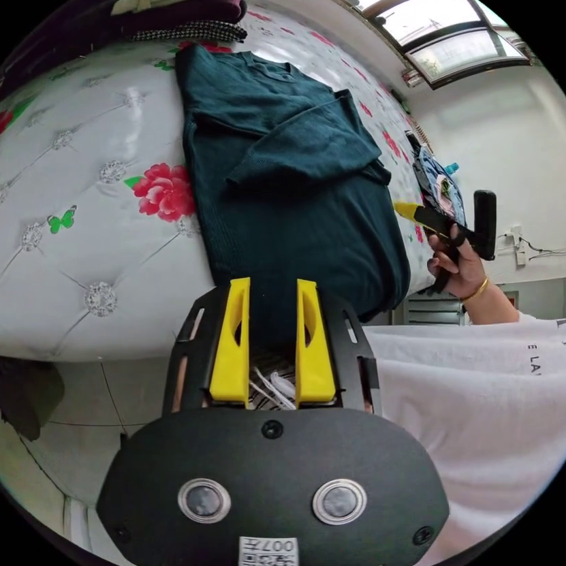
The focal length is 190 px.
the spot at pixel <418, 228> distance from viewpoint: 600 mm.
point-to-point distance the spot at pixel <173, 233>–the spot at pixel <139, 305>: 80 mm.
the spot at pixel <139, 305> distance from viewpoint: 154 mm.
